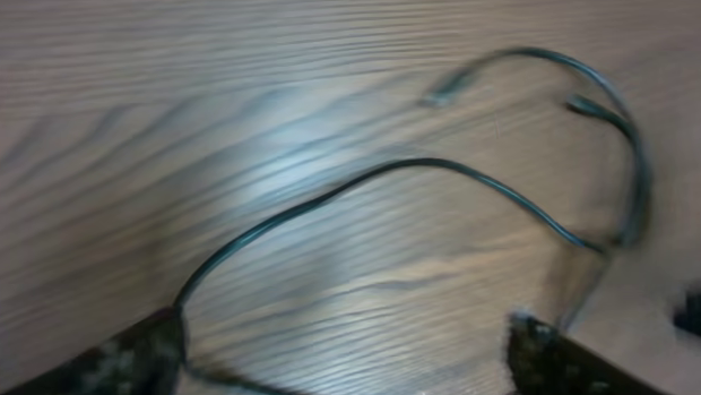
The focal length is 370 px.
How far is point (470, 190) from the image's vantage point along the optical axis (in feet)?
0.820

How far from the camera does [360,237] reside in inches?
8.81

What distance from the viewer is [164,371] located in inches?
3.30

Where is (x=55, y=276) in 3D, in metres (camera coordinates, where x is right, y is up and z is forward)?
(-0.141, -0.038, 0.174)

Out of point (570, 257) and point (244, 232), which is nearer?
point (244, 232)

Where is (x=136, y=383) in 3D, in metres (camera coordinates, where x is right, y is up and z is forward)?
(-0.044, -0.038, 0.074)

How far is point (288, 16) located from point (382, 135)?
8.8 centimetres

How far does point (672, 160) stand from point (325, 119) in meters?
0.312

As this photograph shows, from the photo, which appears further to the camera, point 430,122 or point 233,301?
point 430,122

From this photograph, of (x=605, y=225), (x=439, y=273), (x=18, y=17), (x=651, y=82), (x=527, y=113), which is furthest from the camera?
(x=651, y=82)

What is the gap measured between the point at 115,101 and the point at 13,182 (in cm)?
5.9

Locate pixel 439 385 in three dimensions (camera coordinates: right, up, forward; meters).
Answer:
(0.058, -0.123, 0.239)

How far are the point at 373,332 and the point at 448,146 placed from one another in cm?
12.9

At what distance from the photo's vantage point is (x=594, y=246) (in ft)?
0.936

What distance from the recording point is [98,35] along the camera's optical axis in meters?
0.182

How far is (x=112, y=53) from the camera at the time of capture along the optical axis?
0.602 ft

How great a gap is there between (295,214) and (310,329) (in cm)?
6.8

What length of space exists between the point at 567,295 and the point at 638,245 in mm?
87

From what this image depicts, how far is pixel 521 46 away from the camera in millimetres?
267

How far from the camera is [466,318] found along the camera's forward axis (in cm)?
24.7

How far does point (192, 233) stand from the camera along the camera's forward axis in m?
0.194

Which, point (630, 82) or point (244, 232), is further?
point (630, 82)

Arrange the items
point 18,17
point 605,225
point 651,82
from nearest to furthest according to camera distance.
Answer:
point 18,17, point 605,225, point 651,82
